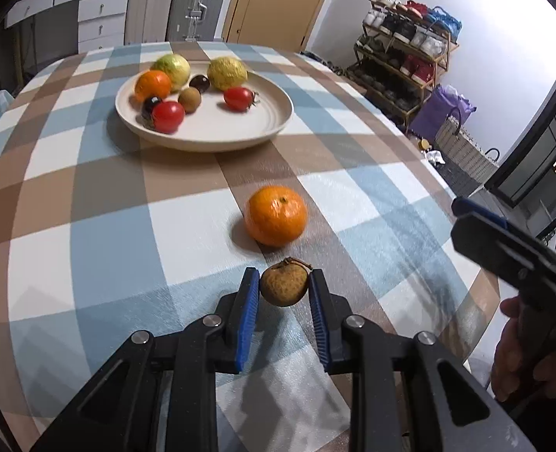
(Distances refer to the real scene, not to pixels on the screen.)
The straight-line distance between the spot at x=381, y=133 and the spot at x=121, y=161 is 37.3 centimeters.
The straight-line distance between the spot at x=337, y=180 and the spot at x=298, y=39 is 268.2 centimeters.
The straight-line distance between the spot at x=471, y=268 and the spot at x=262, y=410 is 28.6 centimeters.
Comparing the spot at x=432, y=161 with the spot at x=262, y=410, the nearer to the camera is the spot at x=262, y=410.
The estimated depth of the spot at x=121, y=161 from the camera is 17.0 centimeters.
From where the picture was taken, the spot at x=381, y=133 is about 35.2 centimeters away.
